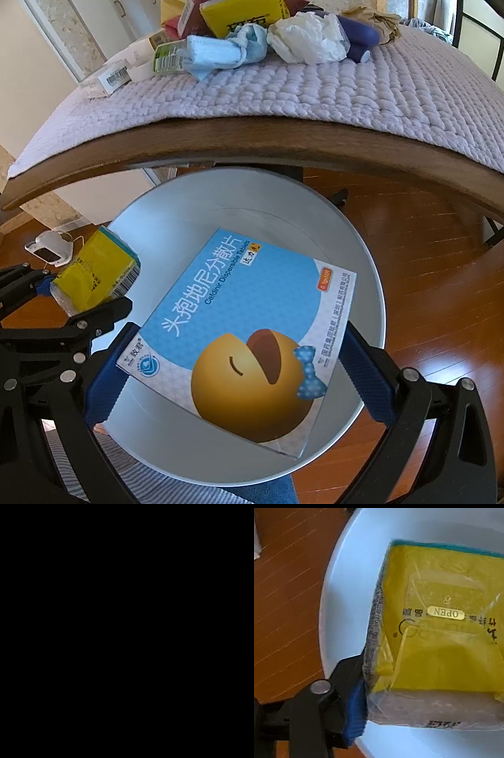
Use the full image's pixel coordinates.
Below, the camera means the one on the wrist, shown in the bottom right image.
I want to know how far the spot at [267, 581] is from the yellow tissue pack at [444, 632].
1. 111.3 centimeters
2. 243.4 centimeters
1.
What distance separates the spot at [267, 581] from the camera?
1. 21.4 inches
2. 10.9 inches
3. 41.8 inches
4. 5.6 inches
3.
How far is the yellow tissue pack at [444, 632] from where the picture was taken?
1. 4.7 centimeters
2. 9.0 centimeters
2.
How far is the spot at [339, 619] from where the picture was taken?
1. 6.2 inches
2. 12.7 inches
1.
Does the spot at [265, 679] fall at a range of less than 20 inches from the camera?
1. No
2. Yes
1.
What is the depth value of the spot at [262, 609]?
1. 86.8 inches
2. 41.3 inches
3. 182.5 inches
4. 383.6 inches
2.
